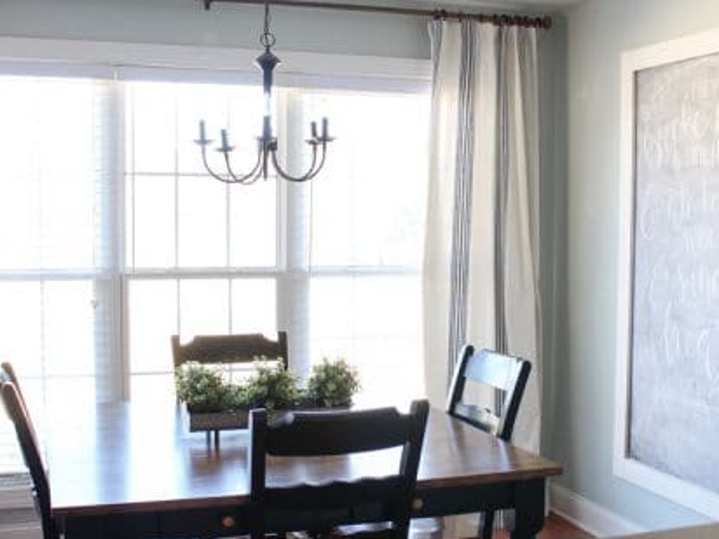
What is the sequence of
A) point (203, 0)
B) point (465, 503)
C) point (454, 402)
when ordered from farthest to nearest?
point (203, 0) > point (454, 402) > point (465, 503)

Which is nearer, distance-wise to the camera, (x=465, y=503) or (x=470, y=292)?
(x=465, y=503)

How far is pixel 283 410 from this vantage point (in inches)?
126

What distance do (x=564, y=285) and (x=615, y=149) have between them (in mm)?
754

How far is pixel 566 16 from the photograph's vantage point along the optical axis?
16.0 feet

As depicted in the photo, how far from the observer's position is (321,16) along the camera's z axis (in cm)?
463

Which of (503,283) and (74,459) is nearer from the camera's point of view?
(74,459)

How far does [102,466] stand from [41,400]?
1732 millimetres

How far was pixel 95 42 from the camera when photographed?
4.35m

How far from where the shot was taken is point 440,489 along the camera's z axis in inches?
107

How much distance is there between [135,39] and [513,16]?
67.1 inches

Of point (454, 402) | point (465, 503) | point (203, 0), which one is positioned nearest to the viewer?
point (465, 503)

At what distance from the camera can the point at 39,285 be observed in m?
4.41

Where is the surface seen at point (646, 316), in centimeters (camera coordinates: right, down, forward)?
(120, 20, 426)

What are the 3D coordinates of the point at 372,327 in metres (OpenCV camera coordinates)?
(0.06, 0.27, 4.80)

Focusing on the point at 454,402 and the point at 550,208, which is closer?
the point at 454,402

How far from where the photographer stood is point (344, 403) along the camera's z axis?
3250mm

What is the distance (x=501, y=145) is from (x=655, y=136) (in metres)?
0.79

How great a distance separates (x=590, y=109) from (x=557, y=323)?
40.8 inches

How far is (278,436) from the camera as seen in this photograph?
7.75 feet

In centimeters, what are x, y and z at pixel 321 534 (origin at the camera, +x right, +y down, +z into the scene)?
(-11, 79, 304)

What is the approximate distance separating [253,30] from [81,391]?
5.66ft

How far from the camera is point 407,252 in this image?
4838 millimetres
